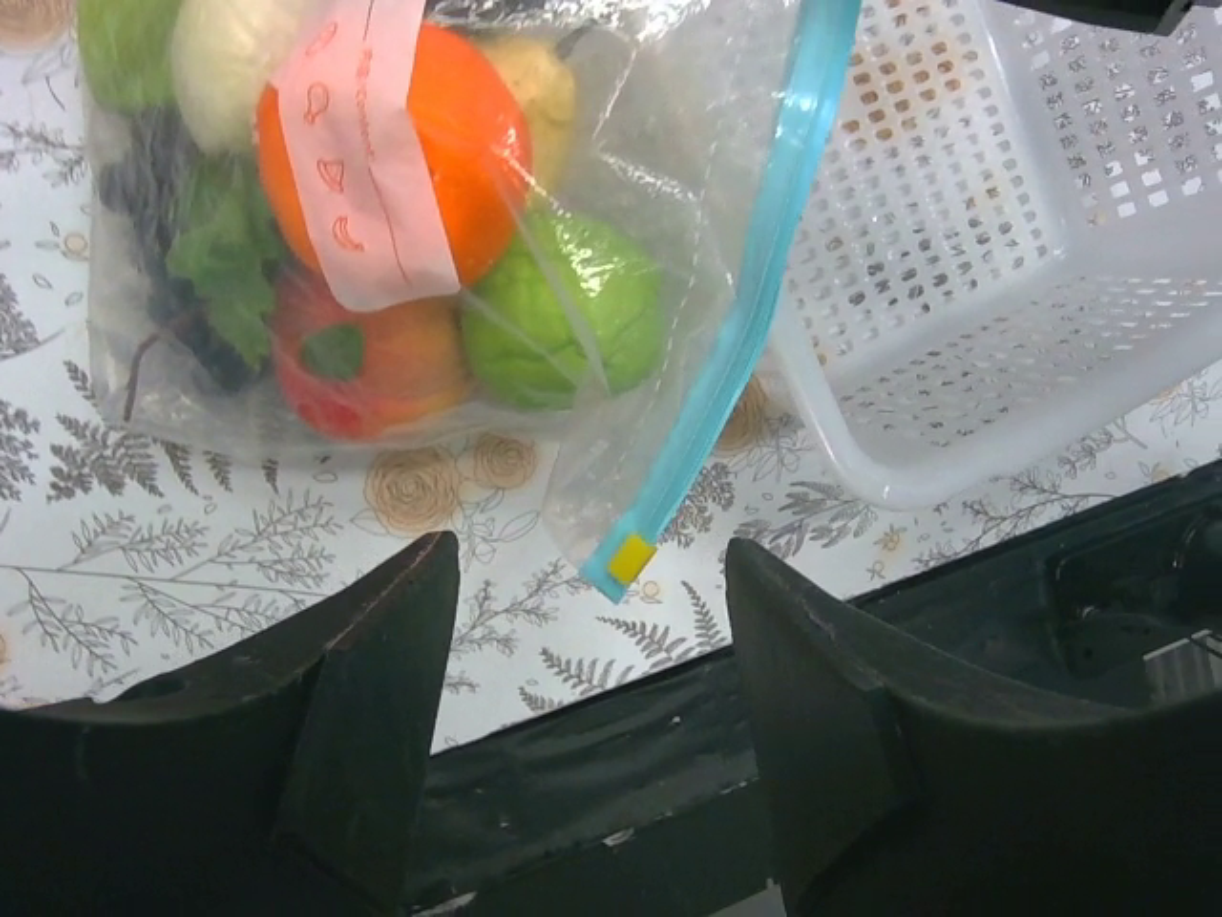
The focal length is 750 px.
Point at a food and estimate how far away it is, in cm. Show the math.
Pixel: (524, 342)
Edges: (468, 310), (659, 310)
Size in the image = 659 - 468 = 191 px
Physical size ≈ 5.7 cm
Depth = focal length * physical size / size in the image = 750 * 5.7 / 191 = 22.4 cm
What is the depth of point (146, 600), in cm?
29.6
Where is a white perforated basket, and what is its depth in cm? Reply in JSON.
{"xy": [1003, 281], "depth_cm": 38.2}
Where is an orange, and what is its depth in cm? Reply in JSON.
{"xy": [468, 119], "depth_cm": 18.3}
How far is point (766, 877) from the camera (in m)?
0.364
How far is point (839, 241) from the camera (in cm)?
35.8
